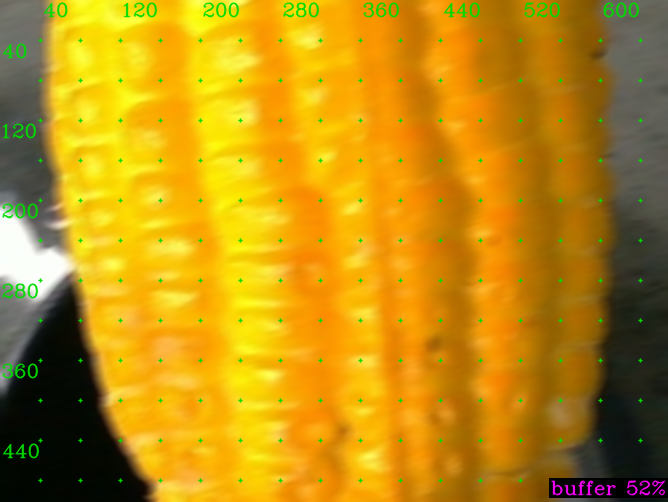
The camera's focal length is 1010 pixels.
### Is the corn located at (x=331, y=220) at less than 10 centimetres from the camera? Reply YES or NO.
YES

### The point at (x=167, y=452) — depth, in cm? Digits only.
8.1

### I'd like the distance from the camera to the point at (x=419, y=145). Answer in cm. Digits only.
7.5

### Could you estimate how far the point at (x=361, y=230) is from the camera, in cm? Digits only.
7.4

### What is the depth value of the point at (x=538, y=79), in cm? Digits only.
7.9

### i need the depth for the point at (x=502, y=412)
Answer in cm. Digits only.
7.7

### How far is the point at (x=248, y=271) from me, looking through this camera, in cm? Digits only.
7.6

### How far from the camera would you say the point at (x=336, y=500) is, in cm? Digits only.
7.5

